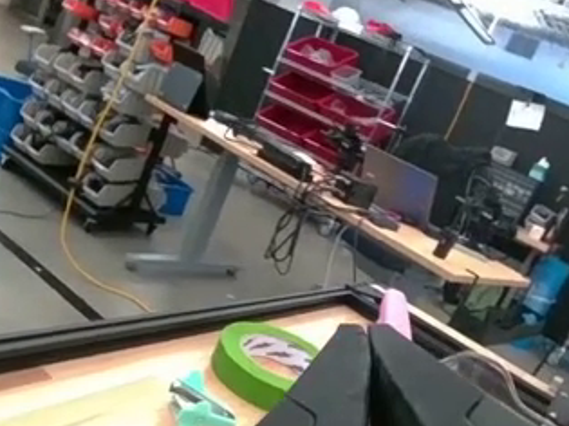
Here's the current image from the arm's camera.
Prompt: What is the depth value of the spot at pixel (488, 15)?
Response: 16.6 ft

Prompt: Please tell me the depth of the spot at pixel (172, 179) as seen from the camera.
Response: 11.9 ft

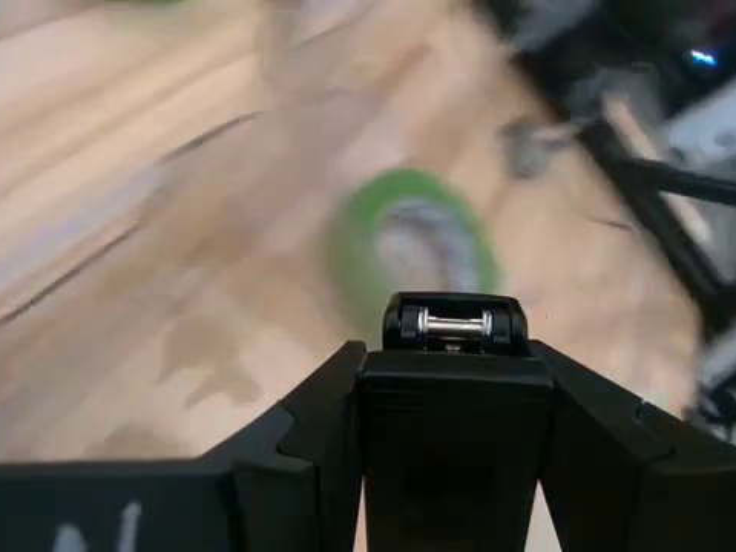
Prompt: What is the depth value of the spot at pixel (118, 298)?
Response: 0.8 ft

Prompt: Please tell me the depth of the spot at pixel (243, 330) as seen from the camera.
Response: 0.9 ft

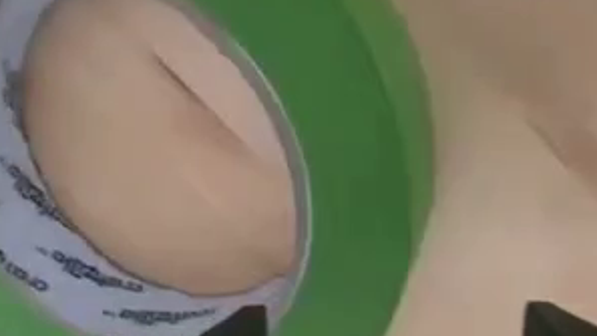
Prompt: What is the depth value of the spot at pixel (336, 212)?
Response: 0.4 ft

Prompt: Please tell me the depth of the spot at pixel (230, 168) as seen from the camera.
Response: 0.5 ft

